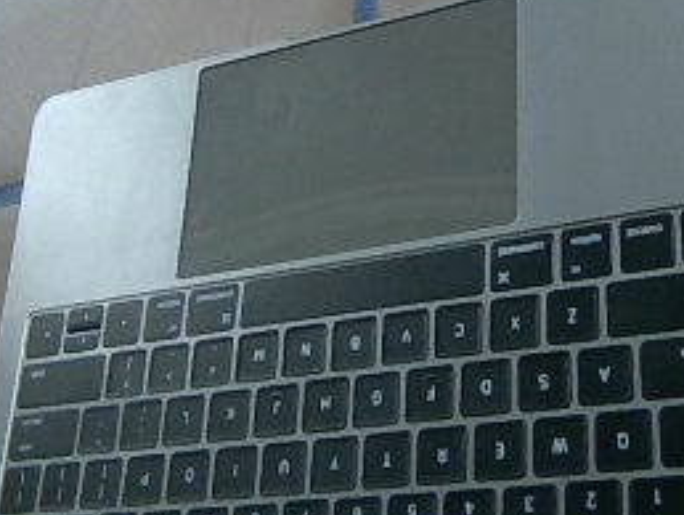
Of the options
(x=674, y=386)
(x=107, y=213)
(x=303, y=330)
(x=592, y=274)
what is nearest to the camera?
(x=674, y=386)

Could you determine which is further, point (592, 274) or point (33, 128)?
point (33, 128)

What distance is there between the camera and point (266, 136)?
1.484ft

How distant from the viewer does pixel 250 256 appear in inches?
17.26

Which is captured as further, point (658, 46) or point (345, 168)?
point (345, 168)

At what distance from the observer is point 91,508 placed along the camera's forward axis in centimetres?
44.2

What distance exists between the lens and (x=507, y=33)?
16.02 inches

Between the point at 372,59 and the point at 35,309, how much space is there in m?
0.164

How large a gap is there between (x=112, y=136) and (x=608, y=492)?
0.254m

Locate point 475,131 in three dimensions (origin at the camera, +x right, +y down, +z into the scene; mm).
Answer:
(44, -41, 401)

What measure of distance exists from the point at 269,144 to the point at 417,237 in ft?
0.259

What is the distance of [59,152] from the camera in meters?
0.511

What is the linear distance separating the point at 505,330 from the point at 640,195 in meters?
0.058

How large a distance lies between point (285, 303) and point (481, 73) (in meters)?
0.102

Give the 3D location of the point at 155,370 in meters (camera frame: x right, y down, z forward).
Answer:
(-0.065, 0.039, 0.446)

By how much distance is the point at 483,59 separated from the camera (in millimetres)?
409

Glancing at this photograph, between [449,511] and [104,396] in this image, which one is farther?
[104,396]

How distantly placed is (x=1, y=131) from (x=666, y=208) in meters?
0.315

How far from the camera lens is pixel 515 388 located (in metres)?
0.366

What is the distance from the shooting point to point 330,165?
0.431 metres

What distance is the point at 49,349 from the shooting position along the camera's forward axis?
1.566 ft

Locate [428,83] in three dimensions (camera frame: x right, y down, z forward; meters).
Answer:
(0.029, -0.060, 0.419)

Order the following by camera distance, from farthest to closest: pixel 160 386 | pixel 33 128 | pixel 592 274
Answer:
pixel 33 128
pixel 160 386
pixel 592 274
